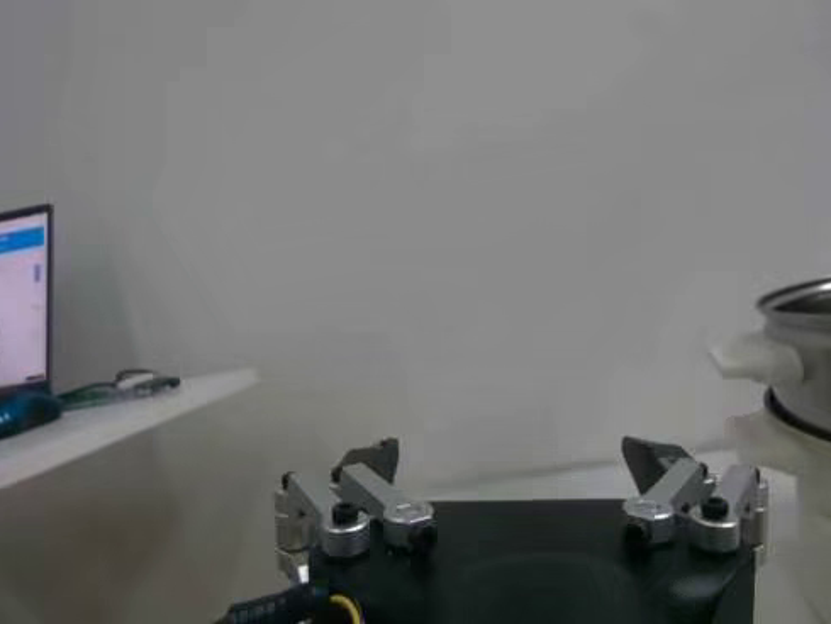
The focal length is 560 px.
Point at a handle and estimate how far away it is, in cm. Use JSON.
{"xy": [752, 356], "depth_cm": 34.7}
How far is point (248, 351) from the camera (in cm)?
79.4
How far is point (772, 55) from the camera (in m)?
0.665
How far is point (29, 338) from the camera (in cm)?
69.3
